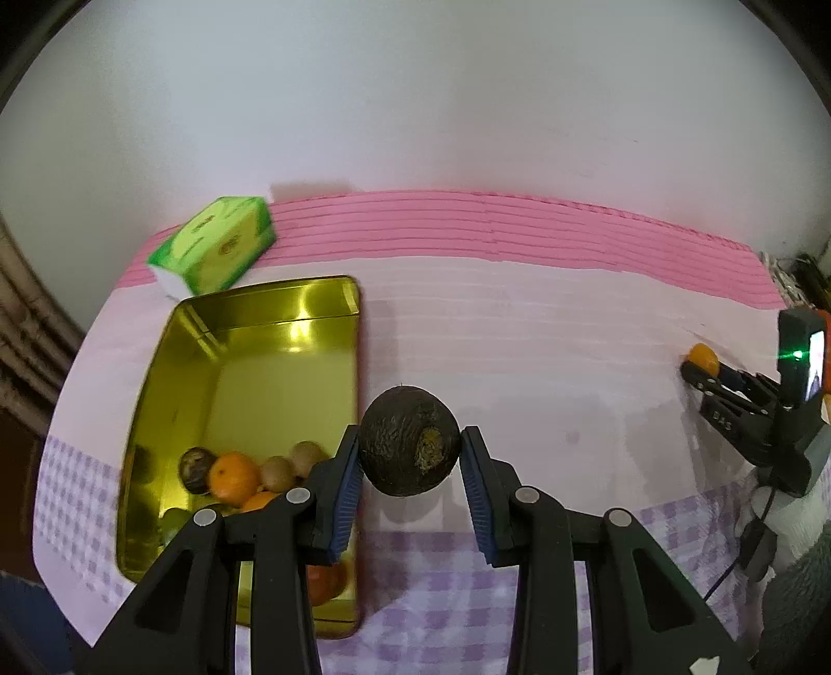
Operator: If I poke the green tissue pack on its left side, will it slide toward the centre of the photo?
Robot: yes
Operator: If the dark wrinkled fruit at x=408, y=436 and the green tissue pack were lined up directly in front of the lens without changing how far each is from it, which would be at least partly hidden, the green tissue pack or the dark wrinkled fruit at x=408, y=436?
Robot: the green tissue pack
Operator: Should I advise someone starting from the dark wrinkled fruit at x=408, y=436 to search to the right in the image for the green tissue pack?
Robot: no
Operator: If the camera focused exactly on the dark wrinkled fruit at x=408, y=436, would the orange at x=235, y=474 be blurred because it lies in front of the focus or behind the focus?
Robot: behind the focus
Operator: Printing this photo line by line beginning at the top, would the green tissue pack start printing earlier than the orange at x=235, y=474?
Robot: yes
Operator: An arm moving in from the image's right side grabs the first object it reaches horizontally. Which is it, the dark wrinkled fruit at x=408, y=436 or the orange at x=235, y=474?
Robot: the dark wrinkled fruit
